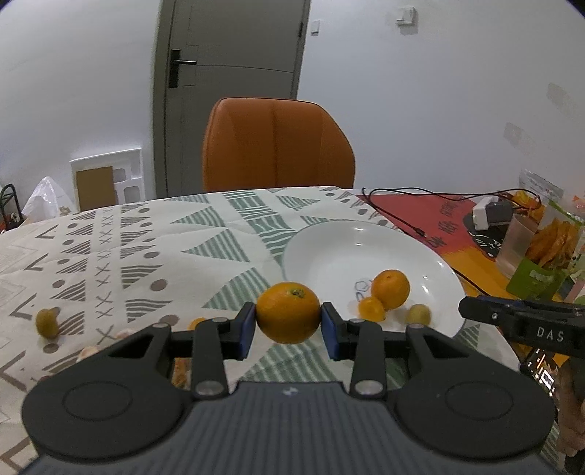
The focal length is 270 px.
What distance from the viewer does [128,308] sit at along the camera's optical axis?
0.724 feet

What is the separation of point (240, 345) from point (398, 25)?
1226 millimetres

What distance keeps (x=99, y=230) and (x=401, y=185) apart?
3.314 ft

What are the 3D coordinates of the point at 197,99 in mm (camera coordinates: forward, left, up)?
(1330, 521, 823)

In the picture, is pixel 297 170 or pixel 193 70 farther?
pixel 193 70

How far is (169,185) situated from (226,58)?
0.841 meters

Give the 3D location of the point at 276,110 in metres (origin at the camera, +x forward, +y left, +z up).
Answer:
(0.725, 0.039, 0.392)

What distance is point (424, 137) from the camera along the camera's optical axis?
0.846 metres

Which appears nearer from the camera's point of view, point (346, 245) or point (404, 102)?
point (346, 245)

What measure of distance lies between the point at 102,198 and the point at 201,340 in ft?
5.390

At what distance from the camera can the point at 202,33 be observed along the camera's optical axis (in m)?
1.108

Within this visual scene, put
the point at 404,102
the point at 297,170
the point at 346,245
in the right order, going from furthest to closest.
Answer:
1. the point at 404,102
2. the point at 297,170
3. the point at 346,245

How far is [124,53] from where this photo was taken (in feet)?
3.220

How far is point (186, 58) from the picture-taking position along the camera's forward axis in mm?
1160

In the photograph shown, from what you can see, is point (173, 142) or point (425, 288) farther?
point (173, 142)

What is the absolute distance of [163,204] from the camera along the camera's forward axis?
0.404 metres

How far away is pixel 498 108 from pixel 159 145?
1.605m

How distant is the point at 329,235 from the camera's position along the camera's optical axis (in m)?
0.330

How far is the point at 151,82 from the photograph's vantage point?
1.149 meters

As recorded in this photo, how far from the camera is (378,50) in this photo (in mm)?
908

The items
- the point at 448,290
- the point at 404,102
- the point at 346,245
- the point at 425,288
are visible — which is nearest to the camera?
the point at 448,290

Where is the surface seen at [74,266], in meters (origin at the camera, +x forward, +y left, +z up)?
(0.253, 0.260, -0.026)

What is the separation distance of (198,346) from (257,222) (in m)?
0.309
